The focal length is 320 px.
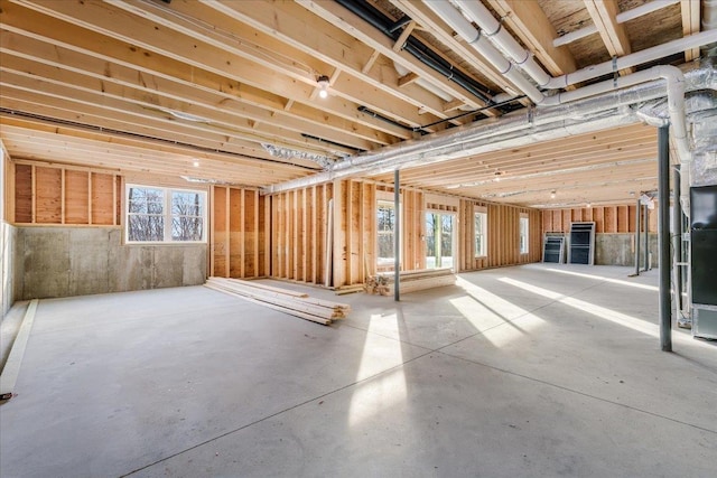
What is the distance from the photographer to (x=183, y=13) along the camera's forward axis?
217 centimetres

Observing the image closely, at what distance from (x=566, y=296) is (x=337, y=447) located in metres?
6.08

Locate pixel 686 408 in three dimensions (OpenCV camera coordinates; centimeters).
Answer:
(223, 115, 217)

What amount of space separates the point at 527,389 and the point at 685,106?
2.93 meters

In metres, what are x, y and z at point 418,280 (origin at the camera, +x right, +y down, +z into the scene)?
(1.32, 0.91, 6.98)

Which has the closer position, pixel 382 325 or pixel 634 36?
pixel 634 36

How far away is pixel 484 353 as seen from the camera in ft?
10.5

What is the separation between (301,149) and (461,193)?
6.42 m

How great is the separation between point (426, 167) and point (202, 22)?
504 centimetres

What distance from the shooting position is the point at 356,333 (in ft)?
12.8

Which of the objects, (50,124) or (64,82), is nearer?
(64,82)

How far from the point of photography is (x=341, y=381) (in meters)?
2.58

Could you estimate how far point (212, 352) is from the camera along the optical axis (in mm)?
3270

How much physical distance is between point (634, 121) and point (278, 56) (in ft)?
11.8

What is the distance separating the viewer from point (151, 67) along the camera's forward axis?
2801 mm

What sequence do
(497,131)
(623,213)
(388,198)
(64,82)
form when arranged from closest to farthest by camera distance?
(64,82) < (497,131) < (388,198) < (623,213)

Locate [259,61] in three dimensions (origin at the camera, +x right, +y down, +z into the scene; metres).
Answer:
(-0.82, -1.48, 2.64)

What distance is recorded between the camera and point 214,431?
6.33ft

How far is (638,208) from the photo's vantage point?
394 inches

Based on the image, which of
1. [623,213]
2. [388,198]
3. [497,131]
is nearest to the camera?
[497,131]

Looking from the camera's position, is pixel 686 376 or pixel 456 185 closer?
pixel 686 376

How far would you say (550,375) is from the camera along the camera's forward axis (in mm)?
2670

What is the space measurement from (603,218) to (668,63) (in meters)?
12.5
